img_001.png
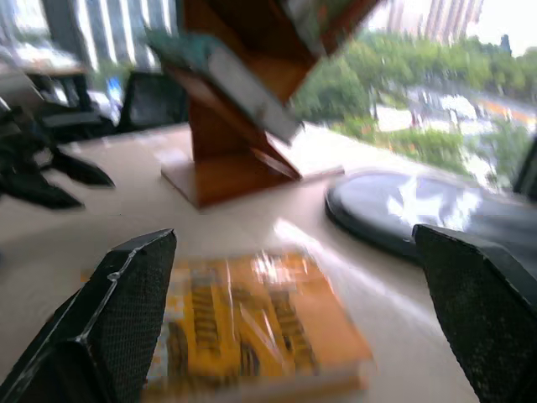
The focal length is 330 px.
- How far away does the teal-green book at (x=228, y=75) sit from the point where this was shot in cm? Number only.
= 30.3
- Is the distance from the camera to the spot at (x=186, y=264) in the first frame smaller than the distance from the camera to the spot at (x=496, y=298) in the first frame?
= no
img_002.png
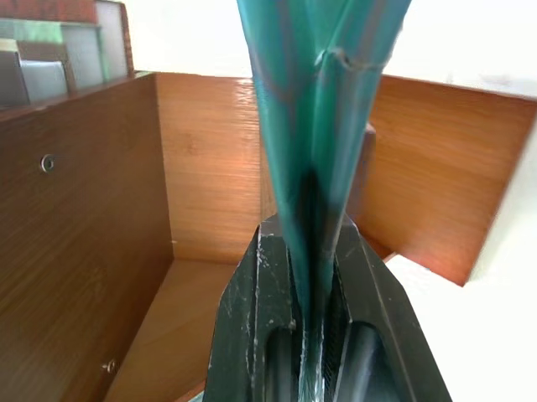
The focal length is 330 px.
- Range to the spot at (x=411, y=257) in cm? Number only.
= 30.3
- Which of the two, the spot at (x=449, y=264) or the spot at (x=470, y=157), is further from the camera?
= spot at (x=449, y=264)
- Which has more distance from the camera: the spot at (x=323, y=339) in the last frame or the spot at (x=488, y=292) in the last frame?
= spot at (x=488, y=292) in the last frame
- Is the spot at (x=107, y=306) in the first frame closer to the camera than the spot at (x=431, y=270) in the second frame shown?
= yes
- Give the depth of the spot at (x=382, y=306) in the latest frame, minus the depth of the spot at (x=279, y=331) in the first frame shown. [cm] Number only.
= -17.6
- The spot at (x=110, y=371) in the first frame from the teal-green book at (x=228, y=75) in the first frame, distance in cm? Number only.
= 28.3
